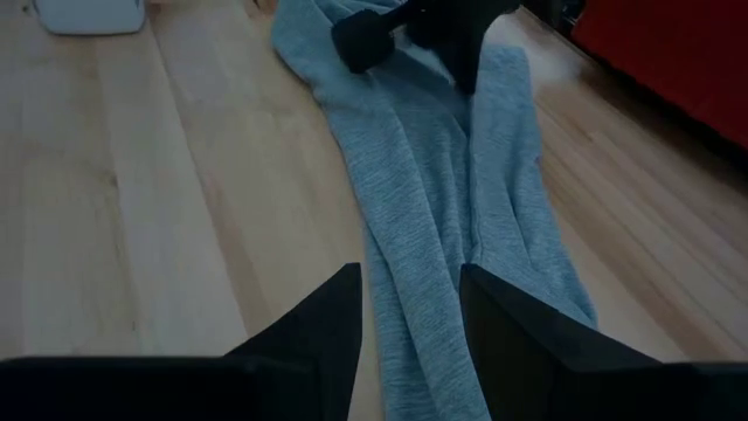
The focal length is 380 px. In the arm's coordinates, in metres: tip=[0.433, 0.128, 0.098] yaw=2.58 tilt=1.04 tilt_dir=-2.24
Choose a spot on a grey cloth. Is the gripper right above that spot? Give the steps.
Grey cloth: pixel (440, 146)
Where the gripper would land: (359, 378)
Error right in the picture ≈ 0.060 m
Error up in the picture ≈ 0.177 m
Picture right, in the arm's axes = (cos(yaw), sin(yaw)) = (cos(2.58), sin(2.58)) = (-0.846, 0.533)
Picture up, in the arm's axes = (-sin(yaw), cos(yaw)) = (-0.533, -0.846)
Move = error right × picture right + error up × picture up = 0.060 × (-0.846, 0.533) + 0.177 × (-0.533, -0.846) = (-0.145, -0.118) m
New position = tip + move = (0.433, 0.128) + (-0.145, -0.118) = (0.288, 0.010) m
Length of the move = √((-0.145)² + (-0.118)²) = 0.187 m
Lined up (within 0.02 m)? 0.187 ≥ 0.02, so no
